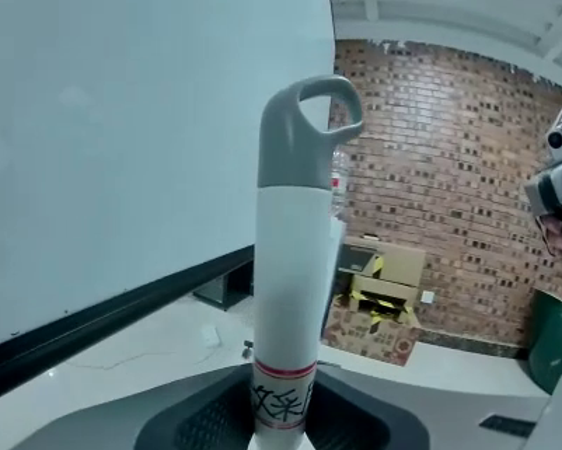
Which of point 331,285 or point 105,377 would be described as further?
point 331,285

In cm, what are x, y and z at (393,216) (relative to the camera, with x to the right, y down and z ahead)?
(84.7, -7.8, 151.0)

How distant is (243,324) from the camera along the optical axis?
4.676 feet

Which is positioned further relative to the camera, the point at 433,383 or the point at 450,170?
the point at 450,170

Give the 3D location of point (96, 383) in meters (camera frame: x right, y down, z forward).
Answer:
(-0.883, 0.723, 0.632)

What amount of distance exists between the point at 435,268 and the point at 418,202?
20.37 inches

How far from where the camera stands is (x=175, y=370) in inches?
34.37

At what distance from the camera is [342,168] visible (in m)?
1.392

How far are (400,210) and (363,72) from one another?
119.0cm

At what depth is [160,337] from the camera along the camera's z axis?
1.106 meters

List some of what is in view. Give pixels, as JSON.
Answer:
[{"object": "broom handle", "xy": [290, 279]}]

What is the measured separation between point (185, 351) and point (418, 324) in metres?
1.449

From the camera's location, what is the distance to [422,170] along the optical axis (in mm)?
1420

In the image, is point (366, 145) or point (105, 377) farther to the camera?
point (366, 145)

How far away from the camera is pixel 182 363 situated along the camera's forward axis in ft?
3.057

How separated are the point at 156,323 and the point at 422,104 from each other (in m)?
2.553

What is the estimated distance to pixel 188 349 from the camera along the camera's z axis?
3.460 ft

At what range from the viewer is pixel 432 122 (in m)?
1.375
